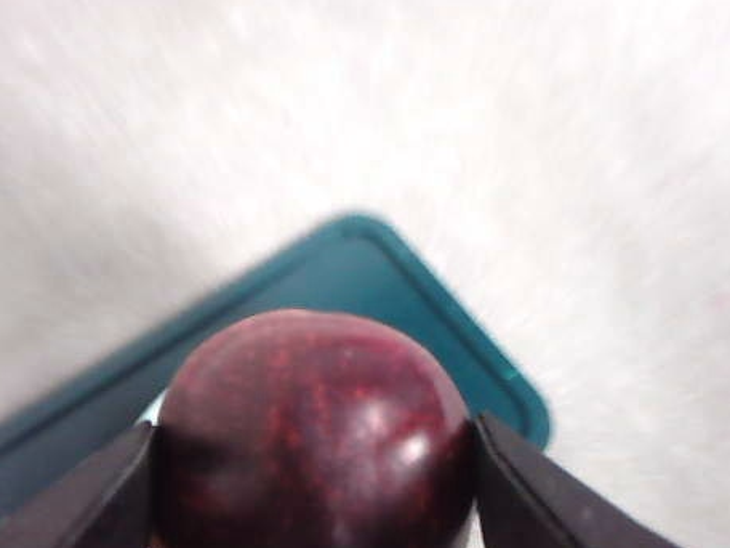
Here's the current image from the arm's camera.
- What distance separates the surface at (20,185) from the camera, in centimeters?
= 38.0
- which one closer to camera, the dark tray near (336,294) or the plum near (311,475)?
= plum
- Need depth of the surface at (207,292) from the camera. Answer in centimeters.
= 37.4
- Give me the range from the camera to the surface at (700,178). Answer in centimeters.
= 47.0
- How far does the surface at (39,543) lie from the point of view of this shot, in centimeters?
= 8.2
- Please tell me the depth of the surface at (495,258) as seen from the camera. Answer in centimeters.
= 41.6
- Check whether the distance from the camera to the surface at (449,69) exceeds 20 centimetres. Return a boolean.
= true
